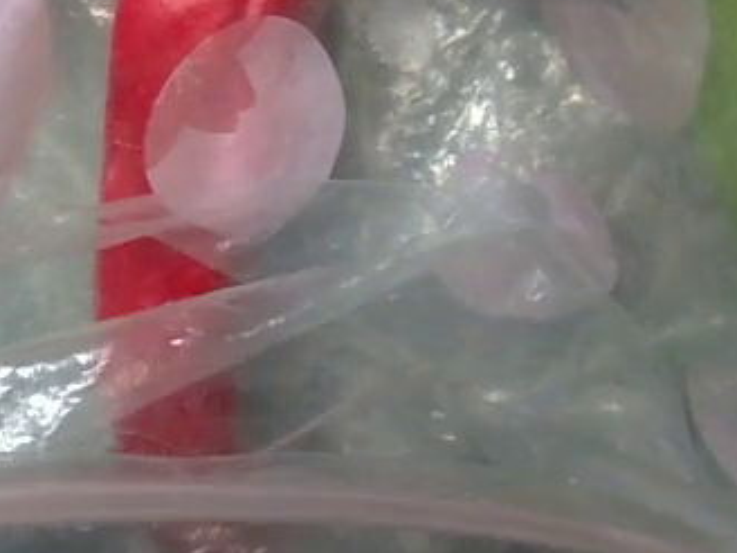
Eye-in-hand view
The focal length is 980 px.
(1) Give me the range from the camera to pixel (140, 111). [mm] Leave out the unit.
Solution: 119
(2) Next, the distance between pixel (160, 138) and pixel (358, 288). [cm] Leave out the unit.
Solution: 3.7
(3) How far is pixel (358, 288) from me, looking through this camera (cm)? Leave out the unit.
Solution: 14.1
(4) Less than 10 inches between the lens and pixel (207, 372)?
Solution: yes
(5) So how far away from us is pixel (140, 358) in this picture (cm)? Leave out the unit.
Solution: 13.1
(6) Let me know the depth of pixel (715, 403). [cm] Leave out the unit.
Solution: 14.4
